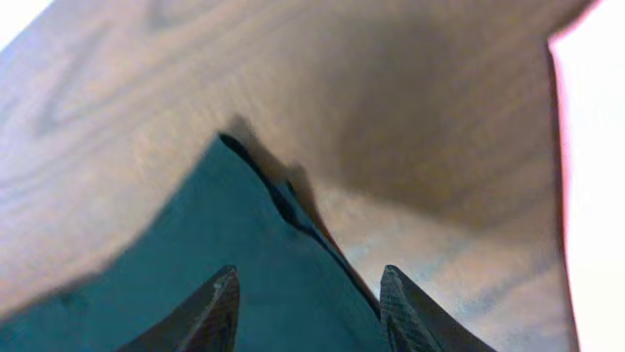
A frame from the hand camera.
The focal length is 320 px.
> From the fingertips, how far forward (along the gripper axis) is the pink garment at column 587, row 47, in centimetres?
About 7.0 cm, forward only.
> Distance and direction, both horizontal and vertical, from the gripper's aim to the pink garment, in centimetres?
About 11.5 cm right and 6.5 cm up.
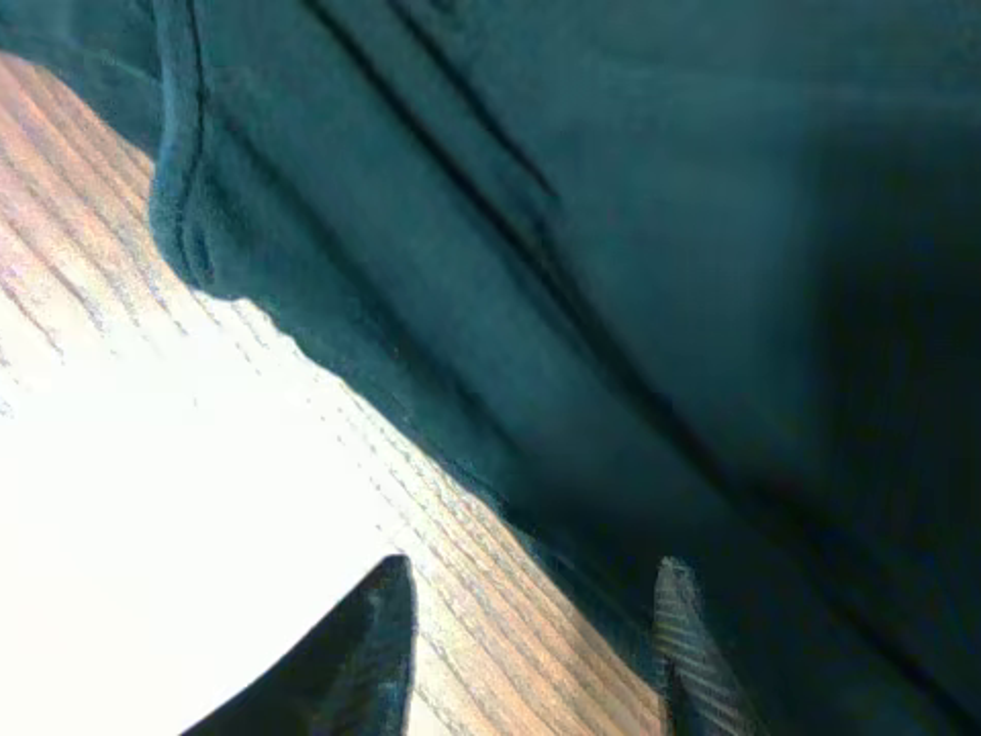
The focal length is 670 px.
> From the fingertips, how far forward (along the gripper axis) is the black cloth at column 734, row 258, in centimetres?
About 9.0 cm, forward only.
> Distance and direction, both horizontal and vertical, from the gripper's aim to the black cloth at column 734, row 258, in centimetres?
About 4.9 cm right and 2.7 cm up.
